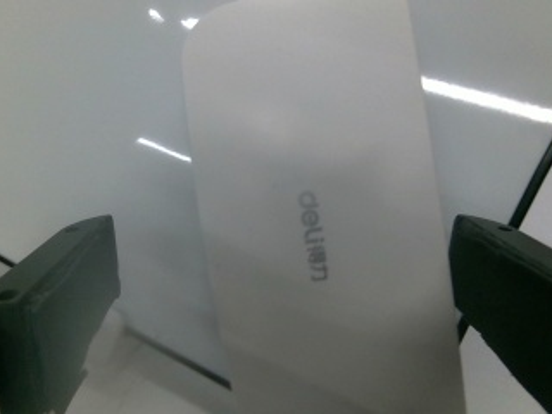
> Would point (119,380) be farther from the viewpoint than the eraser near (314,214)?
yes
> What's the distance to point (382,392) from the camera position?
about 10.6cm
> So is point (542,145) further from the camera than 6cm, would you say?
yes
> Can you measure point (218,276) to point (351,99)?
about 6.3cm
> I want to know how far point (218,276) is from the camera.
about 10.8cm
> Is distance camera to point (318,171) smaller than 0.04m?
no
